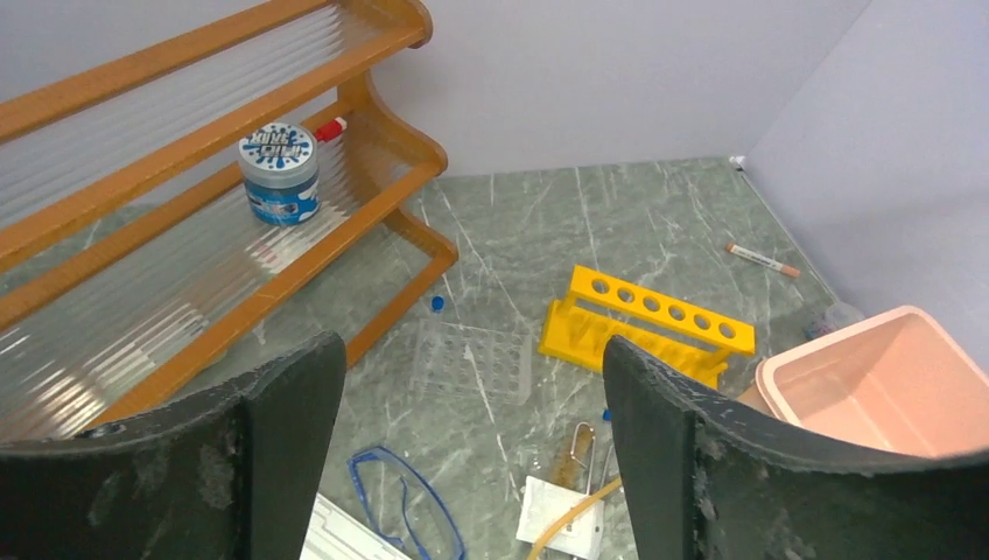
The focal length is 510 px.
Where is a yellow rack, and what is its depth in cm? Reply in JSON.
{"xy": [579, 329], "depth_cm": 63.5}
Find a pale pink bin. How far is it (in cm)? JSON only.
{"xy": [881, 385], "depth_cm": 64.9}
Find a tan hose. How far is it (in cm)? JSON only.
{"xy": [572, 513], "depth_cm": 49.7}
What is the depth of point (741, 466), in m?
0.067
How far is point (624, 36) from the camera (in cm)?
65.2
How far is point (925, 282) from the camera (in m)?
0.721
